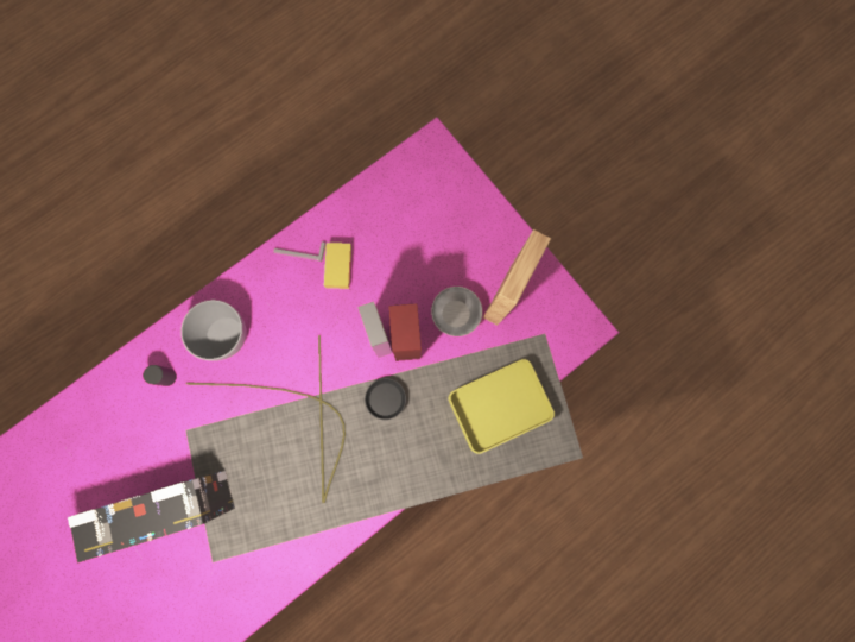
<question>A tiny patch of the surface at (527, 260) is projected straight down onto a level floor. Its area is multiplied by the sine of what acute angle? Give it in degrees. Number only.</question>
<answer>90</answer>
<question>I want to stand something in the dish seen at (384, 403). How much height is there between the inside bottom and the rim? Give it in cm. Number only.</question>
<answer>1.2</answer>
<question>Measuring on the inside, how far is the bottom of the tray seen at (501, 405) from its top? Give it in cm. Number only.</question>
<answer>2.3</answer>
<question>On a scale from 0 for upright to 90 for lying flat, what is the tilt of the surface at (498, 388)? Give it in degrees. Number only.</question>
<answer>90</answer>
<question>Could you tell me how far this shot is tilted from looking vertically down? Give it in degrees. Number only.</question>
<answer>9</answer>
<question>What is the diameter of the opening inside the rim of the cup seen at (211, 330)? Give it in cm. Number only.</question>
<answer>9.2</answer>
